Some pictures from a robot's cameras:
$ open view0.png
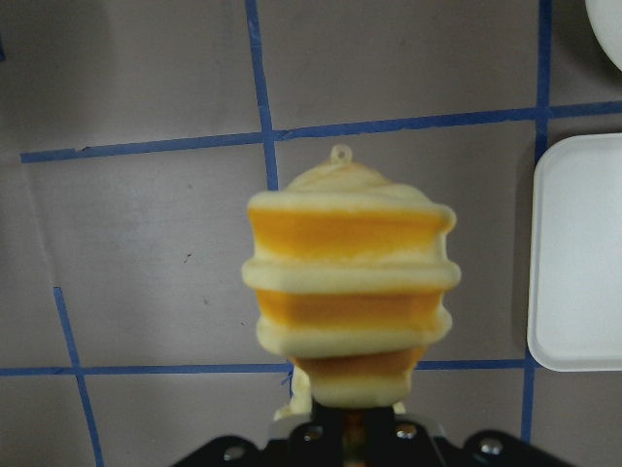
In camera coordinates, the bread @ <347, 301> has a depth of 12.0 cm.
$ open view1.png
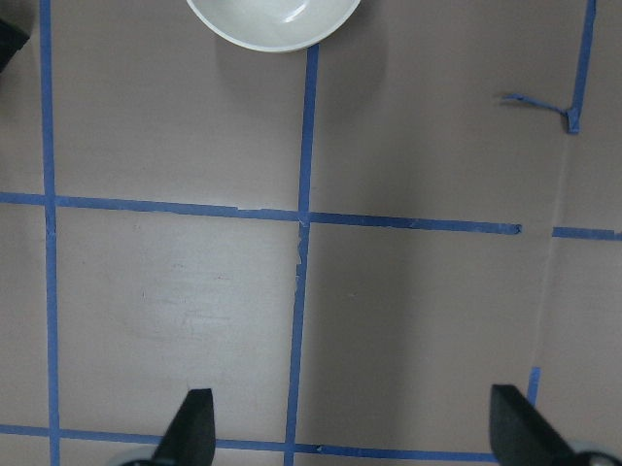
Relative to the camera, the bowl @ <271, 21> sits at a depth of 39.1 cm.
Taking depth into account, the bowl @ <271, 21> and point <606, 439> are 52.9 cm apart.
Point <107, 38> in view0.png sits 40.4 cm from the camera.
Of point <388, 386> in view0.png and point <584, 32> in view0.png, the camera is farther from point <584, 32> in view0.png.
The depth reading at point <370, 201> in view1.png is 42.6 cm.
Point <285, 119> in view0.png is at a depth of 40.8 cm.
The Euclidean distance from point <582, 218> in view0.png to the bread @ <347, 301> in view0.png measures 36.6 cm.
